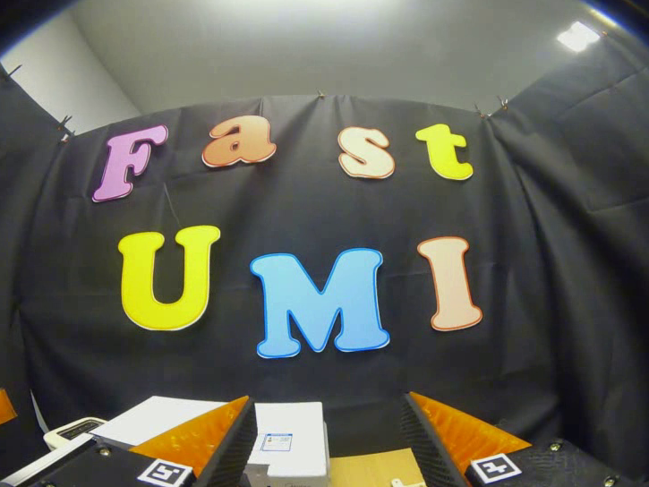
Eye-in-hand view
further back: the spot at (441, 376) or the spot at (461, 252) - the spot at (461, 252)
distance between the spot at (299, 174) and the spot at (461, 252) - 55 centimeters
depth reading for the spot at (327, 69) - 175 centimeters
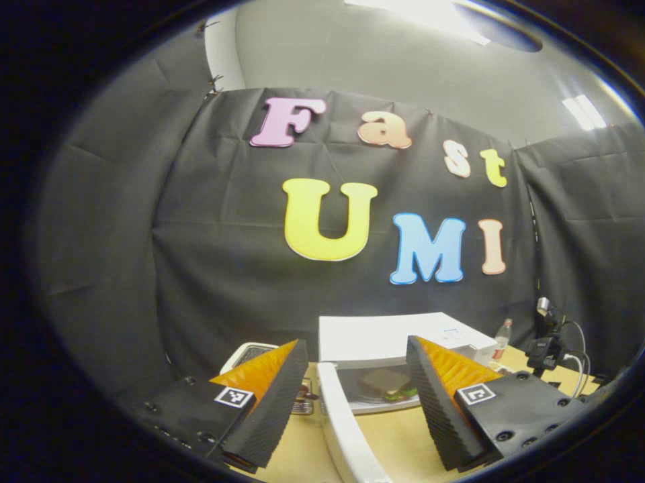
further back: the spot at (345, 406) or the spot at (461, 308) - the spot at (461, 308)
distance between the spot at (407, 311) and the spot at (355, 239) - 40 centimeters
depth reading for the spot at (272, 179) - 75 centimeters
